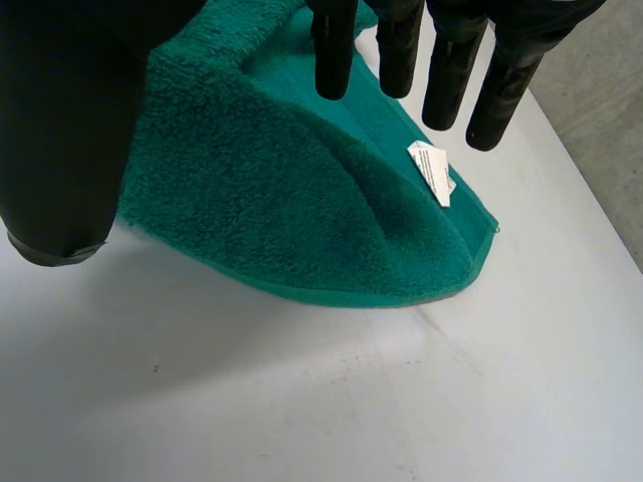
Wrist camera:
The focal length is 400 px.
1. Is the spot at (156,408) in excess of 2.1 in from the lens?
yes
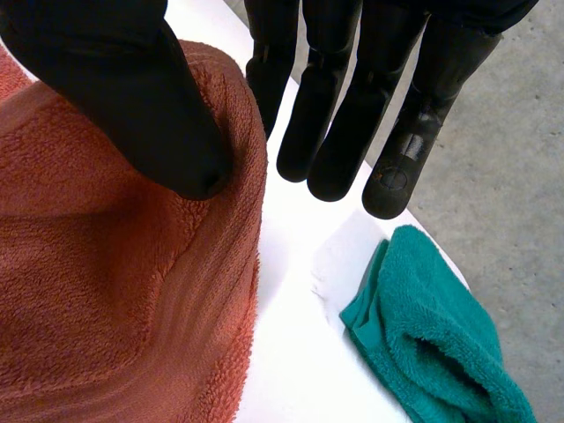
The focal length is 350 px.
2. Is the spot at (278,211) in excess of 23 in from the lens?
no
